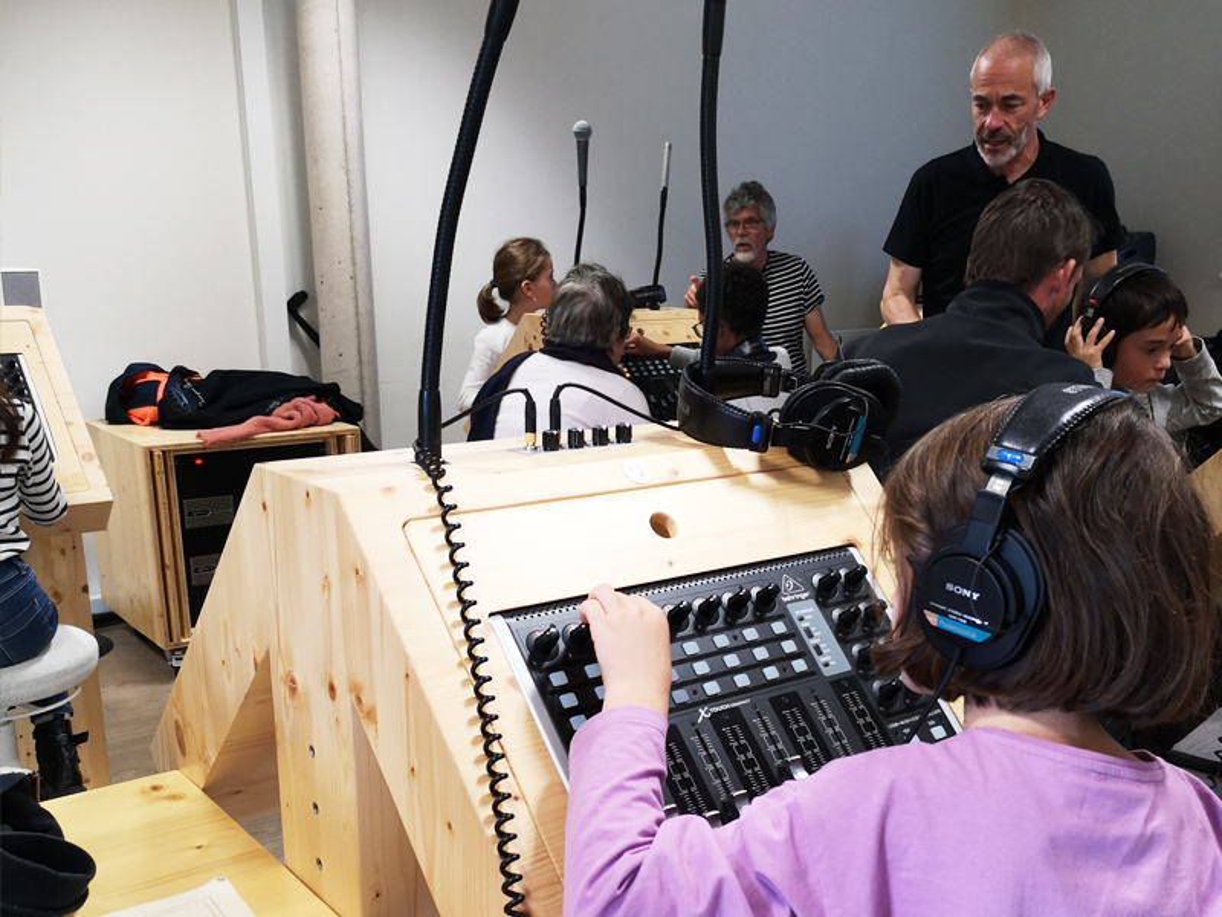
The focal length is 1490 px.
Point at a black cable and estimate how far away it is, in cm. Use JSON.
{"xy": [604, 398], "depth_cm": 153.0}
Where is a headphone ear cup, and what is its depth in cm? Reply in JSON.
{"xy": [979, 599], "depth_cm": 100.3}
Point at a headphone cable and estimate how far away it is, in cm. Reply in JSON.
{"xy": [938, 693], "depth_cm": 106.0}
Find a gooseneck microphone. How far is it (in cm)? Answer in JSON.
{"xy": [662, 205], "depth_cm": 382.3}
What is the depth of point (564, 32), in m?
4.46
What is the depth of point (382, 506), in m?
1.21
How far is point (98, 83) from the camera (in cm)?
362.4
